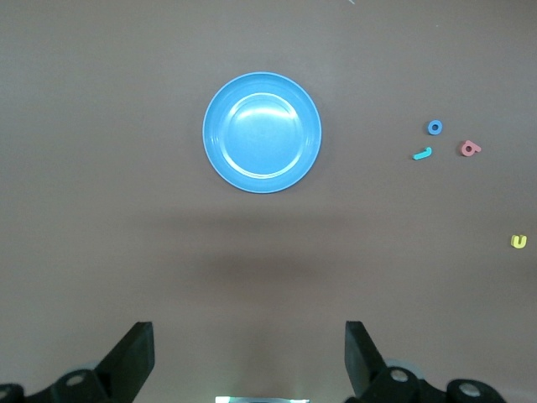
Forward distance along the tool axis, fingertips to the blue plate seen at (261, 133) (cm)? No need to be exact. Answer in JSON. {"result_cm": 41}
